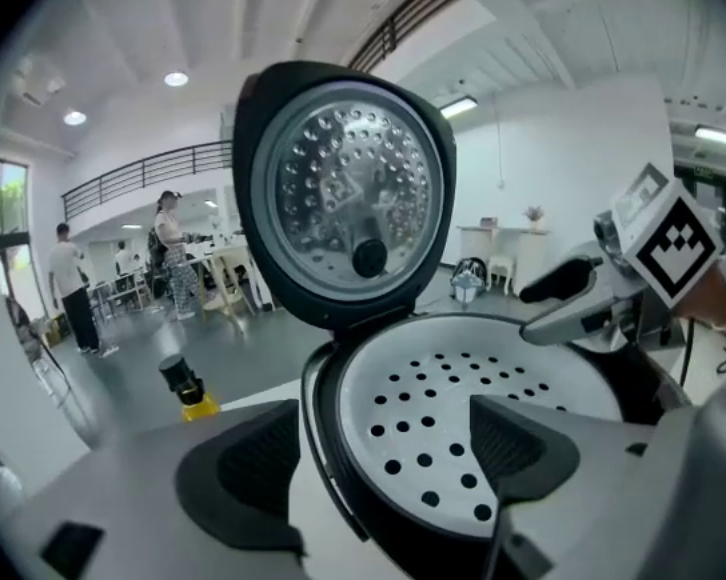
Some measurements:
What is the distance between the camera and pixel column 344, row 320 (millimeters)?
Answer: Roughly 224 millimeters from the viewpoint.
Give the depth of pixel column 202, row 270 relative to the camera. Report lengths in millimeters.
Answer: The camera is 1950 millimeters from pixel column 202, row 270.
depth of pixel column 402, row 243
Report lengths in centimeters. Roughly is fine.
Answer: Its depth is about 25 centimeters.
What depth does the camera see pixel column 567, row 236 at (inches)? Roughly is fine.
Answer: Estimated at 60 inches.
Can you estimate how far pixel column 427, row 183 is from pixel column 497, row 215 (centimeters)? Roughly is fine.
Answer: About 274 centimeters apart.
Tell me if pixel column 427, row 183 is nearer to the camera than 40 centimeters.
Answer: Yes.
